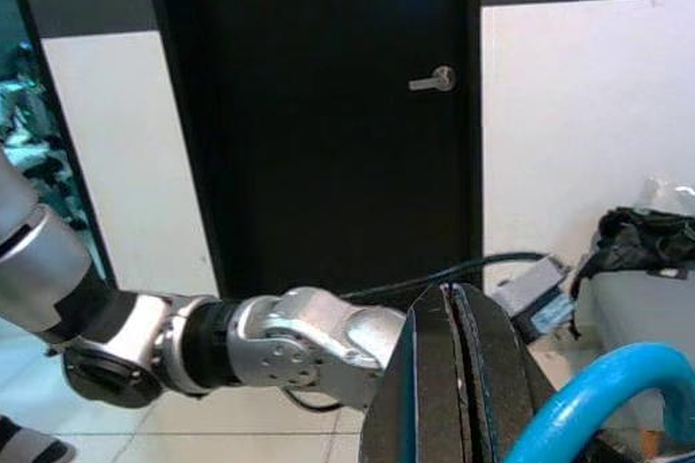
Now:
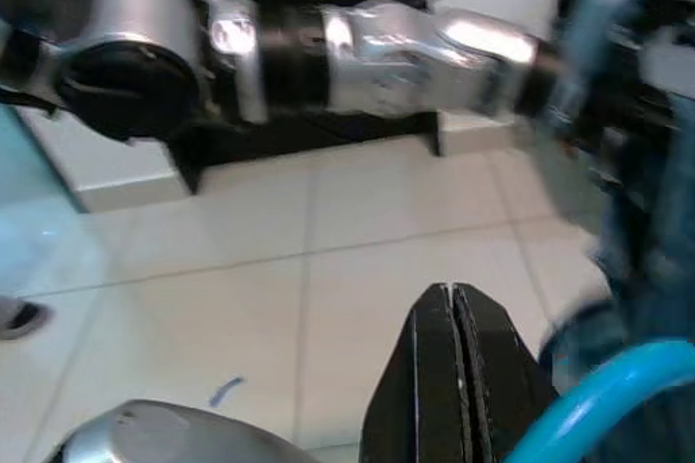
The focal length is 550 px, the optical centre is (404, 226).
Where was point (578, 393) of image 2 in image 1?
on the gripper
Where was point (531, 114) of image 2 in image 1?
hidden
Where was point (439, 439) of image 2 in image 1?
on the gripper
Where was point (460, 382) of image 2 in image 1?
on the gripper
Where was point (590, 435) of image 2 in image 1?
on the gripper
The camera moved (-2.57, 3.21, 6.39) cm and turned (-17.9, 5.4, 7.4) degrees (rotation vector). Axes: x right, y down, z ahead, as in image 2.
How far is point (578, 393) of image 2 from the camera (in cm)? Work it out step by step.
Match in image 1: it moves with the camera, so can't triangulate
Depth by eye ≈ 6.4 cm
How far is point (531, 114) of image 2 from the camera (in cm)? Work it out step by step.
Match in image 1: hidden, so can't triangulate
Depth by eye ≈ 32.1 cm
